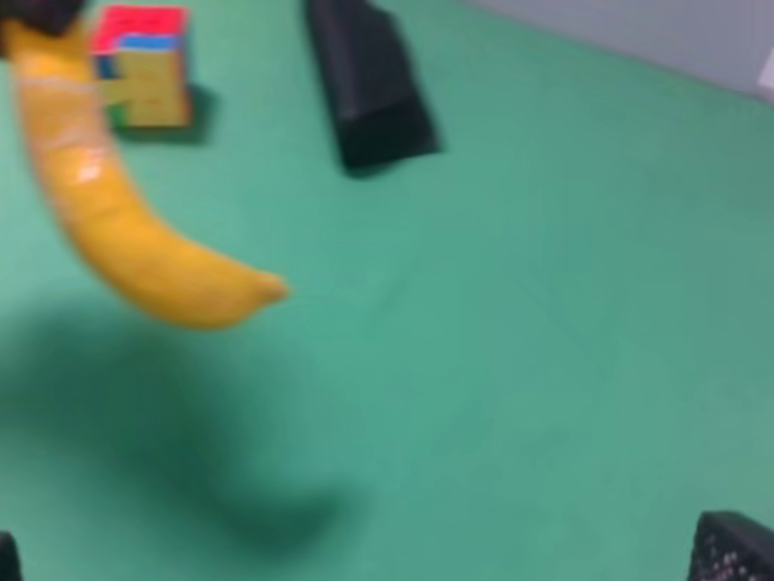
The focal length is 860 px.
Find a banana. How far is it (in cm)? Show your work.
Position in the image: (107, 214)
Edge pixels: (0, 32), (226, 326)
Size in pixels = sqrt((226 - 0)**2 + (326 - 32)**2) = 371 px
True size ~ 14.8 cm
Depth = focal length * true size / size in pixels = 860 * 14.8 / 371 = 34.3 cm
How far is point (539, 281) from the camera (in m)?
0.492
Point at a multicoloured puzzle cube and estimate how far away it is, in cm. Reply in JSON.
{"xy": [144, 64], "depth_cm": 56.2}
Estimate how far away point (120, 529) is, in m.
0.393
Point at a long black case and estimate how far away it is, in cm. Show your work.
Position in the image: (369, 79)
Edge pixels: (323, 89), (411, 67)
Size in pixels = sqrt((411 - 323)**2 + (89 - 67)**2) = 91 px
True size ~ 5.9 cm
Depth = focal length * true size / size in pixels = 860 * 5.9 / 91 = 55.8 cm
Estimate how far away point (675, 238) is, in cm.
51.4
